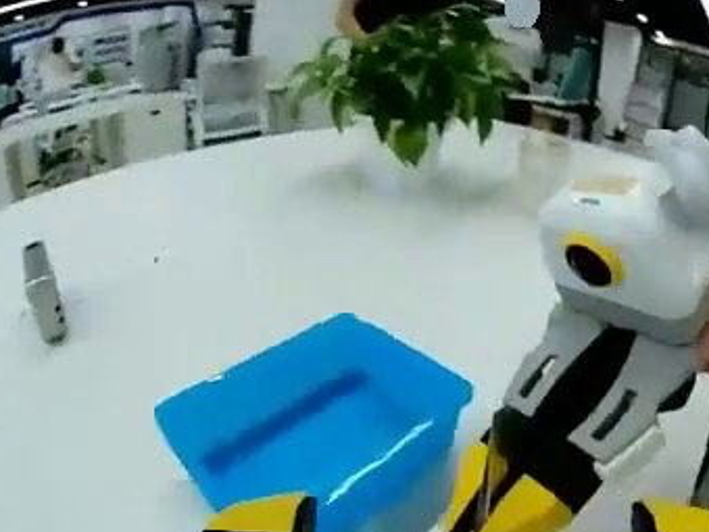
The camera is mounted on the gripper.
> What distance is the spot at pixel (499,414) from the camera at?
approx. 19 cm
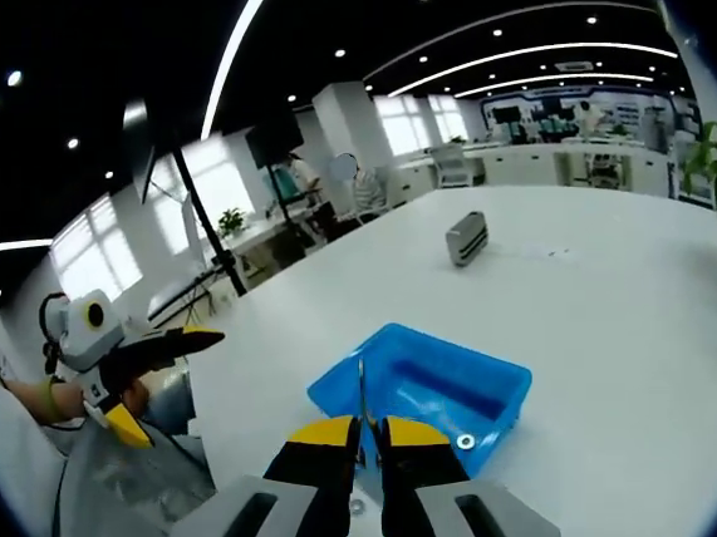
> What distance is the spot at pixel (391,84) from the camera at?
approx. 442 cm
